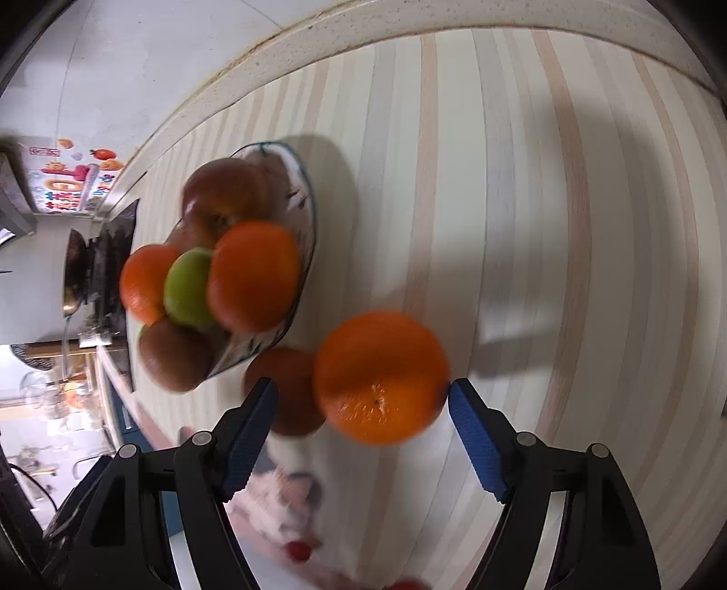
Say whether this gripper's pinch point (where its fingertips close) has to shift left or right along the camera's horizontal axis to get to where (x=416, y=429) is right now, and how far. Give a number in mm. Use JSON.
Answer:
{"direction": "right", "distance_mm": 23}

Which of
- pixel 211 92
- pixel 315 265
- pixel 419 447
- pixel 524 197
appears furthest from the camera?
pixel 211 92

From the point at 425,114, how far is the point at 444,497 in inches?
9.37

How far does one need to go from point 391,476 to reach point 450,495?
4.1 centimetres

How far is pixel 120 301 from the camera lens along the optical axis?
0.43 m

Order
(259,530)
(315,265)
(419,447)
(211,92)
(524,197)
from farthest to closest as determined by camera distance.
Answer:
1. (259,530)
2. (211,92)
3. (315,265)
4. (419,447)
5. (524,197)

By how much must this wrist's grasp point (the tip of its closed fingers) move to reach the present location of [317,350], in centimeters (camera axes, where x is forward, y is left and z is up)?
(5.3, 3.0, 0.9)

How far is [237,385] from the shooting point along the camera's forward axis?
0.745 feet

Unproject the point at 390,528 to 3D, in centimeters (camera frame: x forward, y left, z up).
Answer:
(15.8, -2.1, -16.1)

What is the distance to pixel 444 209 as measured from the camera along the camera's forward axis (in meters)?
0.14

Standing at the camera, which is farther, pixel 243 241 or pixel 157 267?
pixel 157 267

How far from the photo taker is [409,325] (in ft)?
0.39

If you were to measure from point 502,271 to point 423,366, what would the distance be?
2.51 inches

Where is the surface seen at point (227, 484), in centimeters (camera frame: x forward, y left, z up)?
(6.1, 3.7, -4.9)

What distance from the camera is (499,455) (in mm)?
65

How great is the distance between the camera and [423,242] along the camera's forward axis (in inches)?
5.75

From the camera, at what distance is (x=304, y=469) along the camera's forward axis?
0.19m

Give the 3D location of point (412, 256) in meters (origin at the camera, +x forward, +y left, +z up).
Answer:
(0.149, -0.028, 0.028)

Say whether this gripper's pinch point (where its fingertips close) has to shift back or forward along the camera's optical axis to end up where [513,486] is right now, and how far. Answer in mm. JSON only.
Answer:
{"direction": "back", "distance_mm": 74}

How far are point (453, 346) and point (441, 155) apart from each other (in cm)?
10.7

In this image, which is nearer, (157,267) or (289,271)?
(289,271)

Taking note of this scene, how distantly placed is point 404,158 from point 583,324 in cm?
13.5

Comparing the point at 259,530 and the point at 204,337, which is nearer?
the point at 204,337

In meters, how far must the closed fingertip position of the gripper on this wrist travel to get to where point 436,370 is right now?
0.04

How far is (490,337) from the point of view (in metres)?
0.13

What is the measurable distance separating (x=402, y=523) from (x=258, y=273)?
188mm

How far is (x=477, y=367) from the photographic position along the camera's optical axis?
5.27 inches
